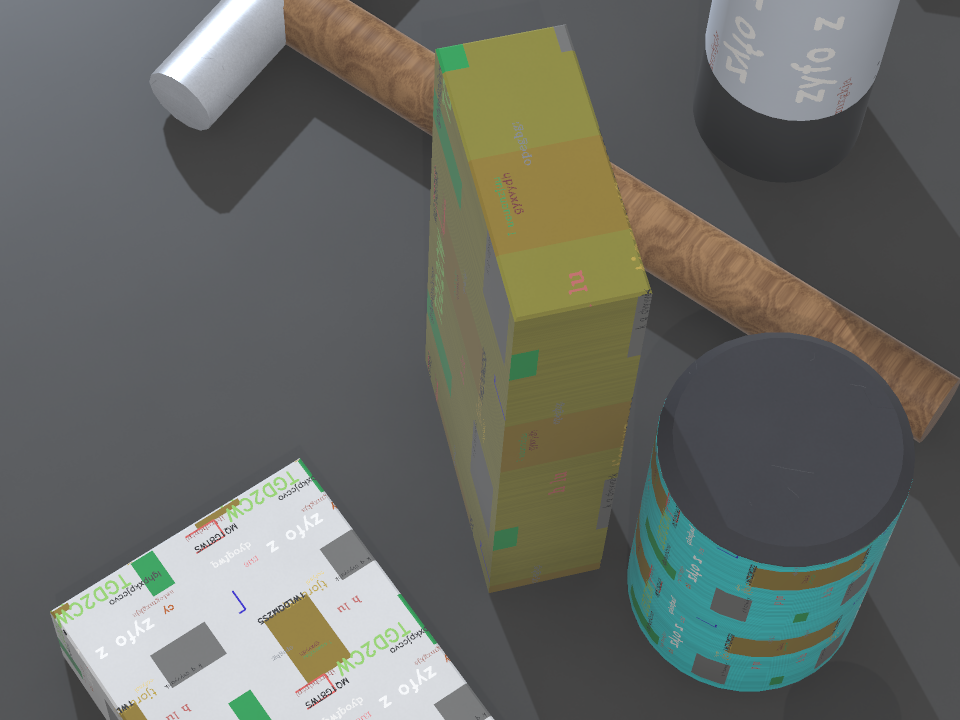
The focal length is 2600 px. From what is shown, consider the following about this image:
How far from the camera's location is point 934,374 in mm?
848

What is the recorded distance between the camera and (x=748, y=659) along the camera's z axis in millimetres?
792

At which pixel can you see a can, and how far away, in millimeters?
(766, 509), 730 millimeters

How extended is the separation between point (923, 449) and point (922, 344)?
0.04 metres

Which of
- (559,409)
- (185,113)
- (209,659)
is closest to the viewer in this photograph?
(559,409)

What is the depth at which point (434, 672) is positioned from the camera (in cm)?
78.1

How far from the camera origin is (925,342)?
2.893 ft

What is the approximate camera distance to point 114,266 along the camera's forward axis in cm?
88.5

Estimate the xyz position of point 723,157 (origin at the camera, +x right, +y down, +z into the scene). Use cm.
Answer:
(8.5, -7.1, 91.0)

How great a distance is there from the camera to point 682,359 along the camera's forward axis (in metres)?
0.88

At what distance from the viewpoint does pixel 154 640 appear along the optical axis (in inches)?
30.81

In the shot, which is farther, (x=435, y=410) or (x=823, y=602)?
(x=435, y=410)

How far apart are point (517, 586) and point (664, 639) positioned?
0.05m

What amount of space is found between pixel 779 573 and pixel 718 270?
0.16 meters

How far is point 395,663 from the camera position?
78.2 centimetres

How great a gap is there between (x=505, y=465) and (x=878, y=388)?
0.360ft

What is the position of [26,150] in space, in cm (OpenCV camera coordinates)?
(-15.8, -7.3, 90.5)
